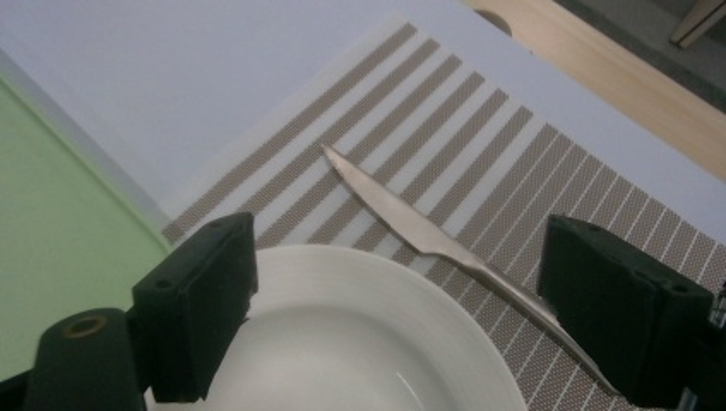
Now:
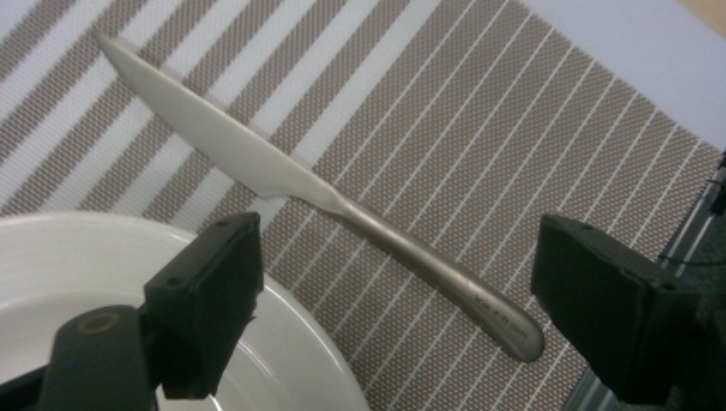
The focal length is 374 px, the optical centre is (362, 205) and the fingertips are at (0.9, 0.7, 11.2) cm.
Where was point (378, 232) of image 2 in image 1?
[501, 285]
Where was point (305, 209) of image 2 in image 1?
[450, 266]
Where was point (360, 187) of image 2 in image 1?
[486, 255]
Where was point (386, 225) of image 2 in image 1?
[505, 280]
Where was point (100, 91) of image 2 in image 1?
[317, 177]
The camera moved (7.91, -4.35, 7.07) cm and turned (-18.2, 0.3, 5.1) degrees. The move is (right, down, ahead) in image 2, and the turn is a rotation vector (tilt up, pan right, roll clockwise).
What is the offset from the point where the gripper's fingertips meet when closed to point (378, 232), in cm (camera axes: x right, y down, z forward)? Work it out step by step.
In image 1: (501, 285)
Lens distortion: small
Corrected for the turn = (501, 285) rotated by (18.2, -0.3, -5.1) degrees = (498, 153)
Disparity in x = 498 - 378 = 120 px
Pixels from centre = 498 - 362 = 136 px
Depth = (focal length * move right - pixels from centre * move ahead) / disparity = (374 * 7.91 - 136 * 7.07) / 120 = (2958.34 - 961.52) / 120 = 1996.82 / 120 = 16.6 cm
Right of the camera = (x - centre x) * depth / focal length = (378 - 362) * 16.6 / 374 = 0.7 cm
Down from the camera = (y - centre y) * depth / focal length = (232 - 205) * 16.6 / 374 = 1.2 cm
From the fingertips = (right, down, depth) - fingertips = (0.7, 1.2, 16.6) - (0.9, 0.7, 11.2) = (-0.2, 0.5, 5.4) cm
Between the fingers? no
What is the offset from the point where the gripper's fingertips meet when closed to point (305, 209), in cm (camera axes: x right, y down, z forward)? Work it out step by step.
In image 1: (450, 266)
Lens distortion: small
Corrected for the turn = (450, 266) rotated by (18.2, -0.3, -5.1) degrees = (448, 138)
Disparity in x = 448 - 305 = 143 px
Pixels from centre = 448 - 362 = 86 px
Depth = (focal length * move right - pixels from centre * move ahead) / disparity = (374 * 7.91 - 86 * 7.07) / 143 = (2958.34 - 608.02) / 143 = 2350.32 / 143 = 16.4 cm
Right of the camera = (x - centre x) * depth / focal length = (305 - 362) * 16.4 / 374 = -2.5 cm
Down from the camera = (y - centre y) * depth / focal length = (209 - 205) * 16.4 / 374 = 0.2 cm
From the fingertips = (right, down, depth) - fingertips = (-2.5, 0.2, 16.4) - (0.9, 0.7, 11.2) = (-3.4, -0.5, 5.2) cm
Between the fingers? no
